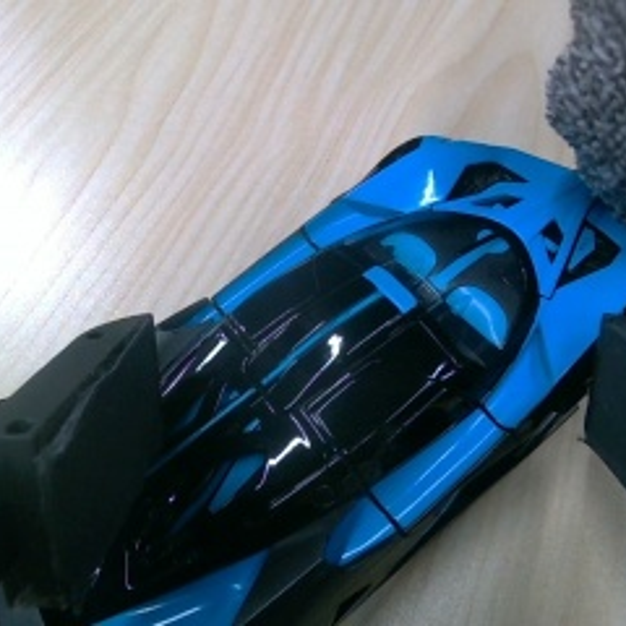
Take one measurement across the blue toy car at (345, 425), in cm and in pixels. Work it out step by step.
Actual size ≈ 6.1 cm
Opposite edges: (224, 288), (437, 528)
Apparent size = √((437 − 224)² + (528 − 288)²) = 321 px
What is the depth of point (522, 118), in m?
0.164
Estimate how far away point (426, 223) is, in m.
0.120
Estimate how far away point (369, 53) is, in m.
0.189
